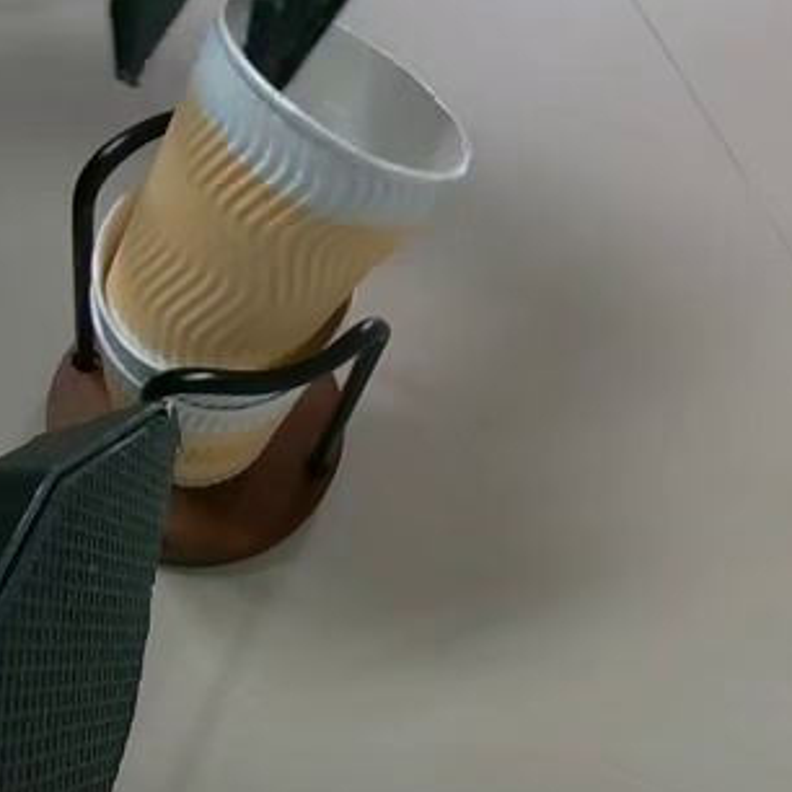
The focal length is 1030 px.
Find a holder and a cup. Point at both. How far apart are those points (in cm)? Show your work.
Holder: pixel (242, 516), depth: about 34.7 cm
Cup: pixel (275, 198), depth: about 23.0 cm
Offset across the image: about 9.9 cm
Depth offset = 34.7 - 23.0 = 11.7 cm
Straight-line distance = sqrt(offset across the image^2 + depth offset^2) = sqrt(9.9^2 + 11.7^2) = 15.3 cm
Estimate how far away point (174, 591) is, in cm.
33.6
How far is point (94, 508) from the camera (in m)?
0.08
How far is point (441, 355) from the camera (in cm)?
40.5
